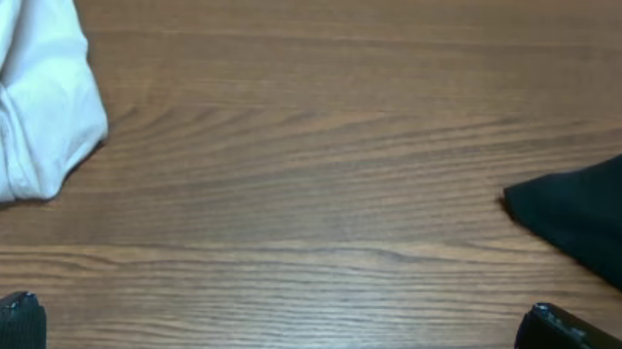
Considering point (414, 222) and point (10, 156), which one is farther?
point (414, 222)

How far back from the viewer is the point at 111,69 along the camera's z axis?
16.29 inches

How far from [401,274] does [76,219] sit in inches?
9.00

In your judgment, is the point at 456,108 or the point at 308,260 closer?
the point at 308,260

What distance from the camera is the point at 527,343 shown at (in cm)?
9.7

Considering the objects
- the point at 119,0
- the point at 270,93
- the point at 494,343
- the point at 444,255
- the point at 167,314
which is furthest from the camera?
the point at 119,0

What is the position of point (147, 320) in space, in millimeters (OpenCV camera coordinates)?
(-102, 91, 311)

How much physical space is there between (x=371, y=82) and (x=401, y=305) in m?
0.20

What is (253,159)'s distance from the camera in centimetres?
38.8

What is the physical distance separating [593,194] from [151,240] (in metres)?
0.34

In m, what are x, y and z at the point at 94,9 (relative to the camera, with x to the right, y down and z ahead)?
(-0.203, -0.154, 0.450)

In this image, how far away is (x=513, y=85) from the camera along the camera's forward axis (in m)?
0.48

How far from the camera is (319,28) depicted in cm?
48.3

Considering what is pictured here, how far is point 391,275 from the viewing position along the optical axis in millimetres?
355

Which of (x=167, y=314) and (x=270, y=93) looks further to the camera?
(x=270, y=93)

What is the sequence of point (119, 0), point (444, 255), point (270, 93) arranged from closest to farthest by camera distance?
point (444, 255) < point (270, 93) < point (119, 0)

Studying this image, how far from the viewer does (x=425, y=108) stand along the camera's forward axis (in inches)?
17.57

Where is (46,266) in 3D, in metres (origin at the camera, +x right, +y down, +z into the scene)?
(-0.171, 0.060, 0.318)

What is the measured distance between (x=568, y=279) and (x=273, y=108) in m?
0.26

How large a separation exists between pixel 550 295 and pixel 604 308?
1.54 inches

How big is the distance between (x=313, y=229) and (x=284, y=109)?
112 millimetres

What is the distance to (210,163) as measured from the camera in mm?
380

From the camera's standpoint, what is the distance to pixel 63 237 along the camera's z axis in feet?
1.08
